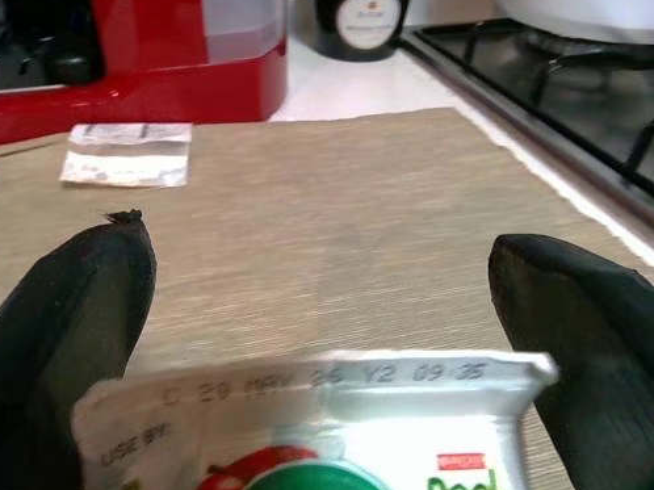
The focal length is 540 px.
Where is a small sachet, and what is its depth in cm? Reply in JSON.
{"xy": [125, 155], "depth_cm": 32.5}
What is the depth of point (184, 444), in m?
0.063
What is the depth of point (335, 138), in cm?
36.9
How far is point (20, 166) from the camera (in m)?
0.328
